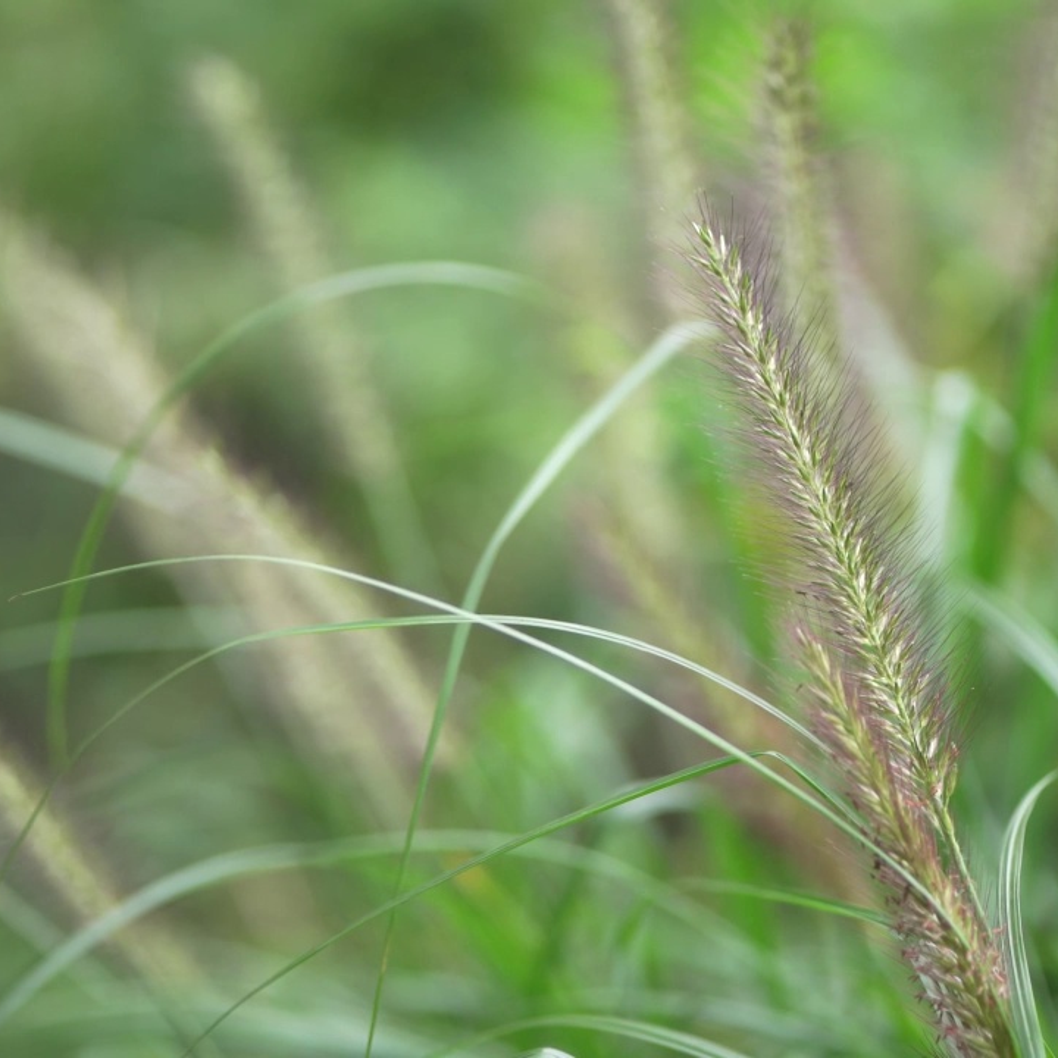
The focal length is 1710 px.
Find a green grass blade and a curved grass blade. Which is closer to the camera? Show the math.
Green grass blade: at (492, 554), depth ≈ 24.7 cm
Curved grass blade: at (159, 415), depth ≈ 30.6 cm
Compare the depths: 24.7 < 30.6
Answer: green grass blade
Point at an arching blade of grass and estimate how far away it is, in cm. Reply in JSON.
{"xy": [394, 623], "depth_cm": 20.8}
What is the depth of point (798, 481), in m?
0.203
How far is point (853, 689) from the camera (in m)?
0.208
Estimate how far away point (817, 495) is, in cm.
20.2
